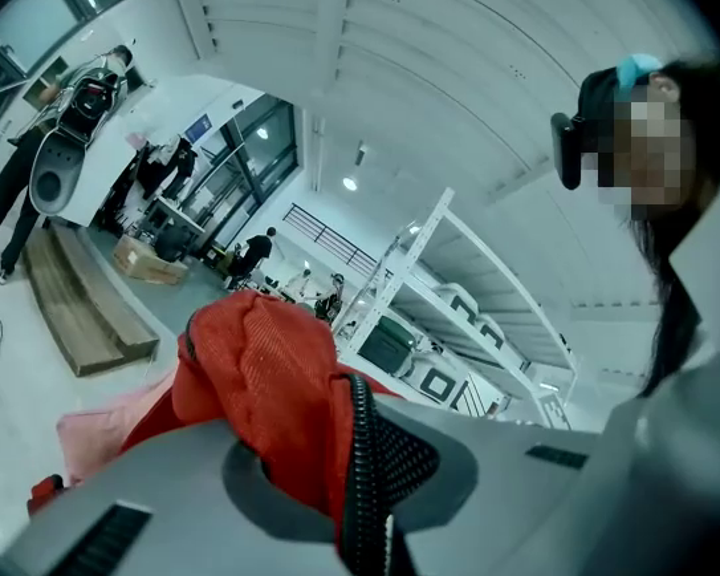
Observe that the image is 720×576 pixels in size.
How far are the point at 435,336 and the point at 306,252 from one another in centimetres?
514.2

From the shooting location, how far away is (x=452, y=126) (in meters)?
1.29

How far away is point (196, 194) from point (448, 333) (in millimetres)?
4648

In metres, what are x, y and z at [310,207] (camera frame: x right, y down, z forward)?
(-1.572, -2.643, 6.160)

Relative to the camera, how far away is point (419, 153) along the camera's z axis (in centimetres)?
164.1

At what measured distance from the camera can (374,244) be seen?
636.0 centimetres

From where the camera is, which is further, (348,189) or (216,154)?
(348,189)

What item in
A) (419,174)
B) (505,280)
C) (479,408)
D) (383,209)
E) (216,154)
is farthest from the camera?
(383,209)

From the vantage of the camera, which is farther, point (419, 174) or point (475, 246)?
point (419, 174)

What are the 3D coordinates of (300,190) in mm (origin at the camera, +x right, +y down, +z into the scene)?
(-1960, -3308, 6167)

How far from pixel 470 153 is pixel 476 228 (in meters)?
0.82

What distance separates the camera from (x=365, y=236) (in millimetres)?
6348

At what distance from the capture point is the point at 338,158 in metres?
4.96

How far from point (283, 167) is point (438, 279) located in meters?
5.98

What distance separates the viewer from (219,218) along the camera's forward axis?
4.08 meters

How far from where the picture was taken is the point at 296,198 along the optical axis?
6.10 m

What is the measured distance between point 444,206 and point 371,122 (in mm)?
1285

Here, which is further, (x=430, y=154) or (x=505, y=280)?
(x=430, y=154)

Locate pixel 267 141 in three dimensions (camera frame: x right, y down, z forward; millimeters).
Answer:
(-2164, -3580, 3907)

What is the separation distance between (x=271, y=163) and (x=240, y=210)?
1.53m

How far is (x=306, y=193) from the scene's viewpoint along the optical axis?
244.71 inches

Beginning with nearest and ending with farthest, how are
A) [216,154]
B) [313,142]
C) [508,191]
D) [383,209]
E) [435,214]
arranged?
[435,214] < [508,191] < [216,154] < [313,142] < [383,209]

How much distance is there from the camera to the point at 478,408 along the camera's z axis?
13.158 feet
